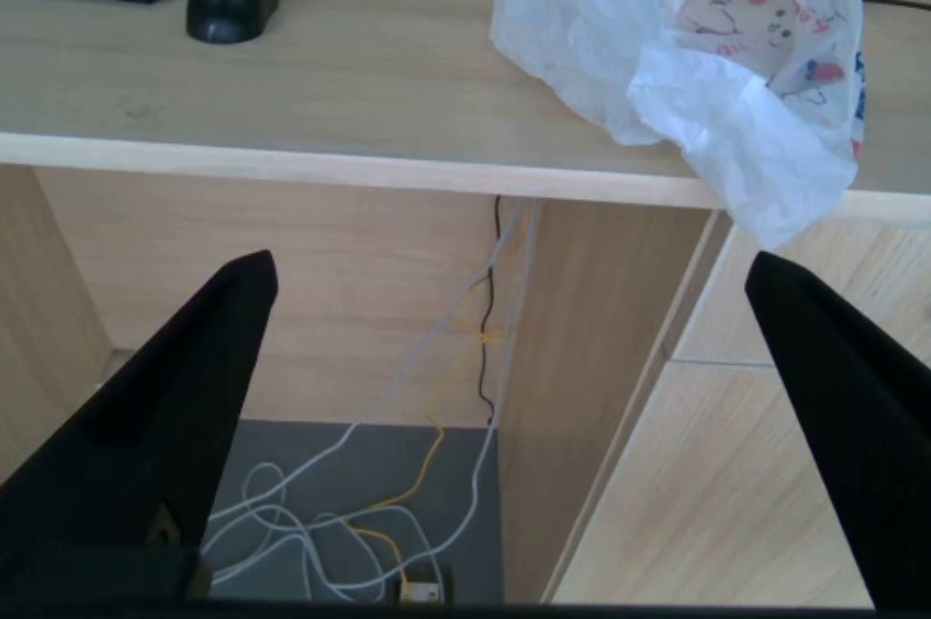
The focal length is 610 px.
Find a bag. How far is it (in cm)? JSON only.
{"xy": [640, 53], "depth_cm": 26.6}
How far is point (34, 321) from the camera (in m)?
0.87
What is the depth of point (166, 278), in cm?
97.7
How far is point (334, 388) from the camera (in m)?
1.18
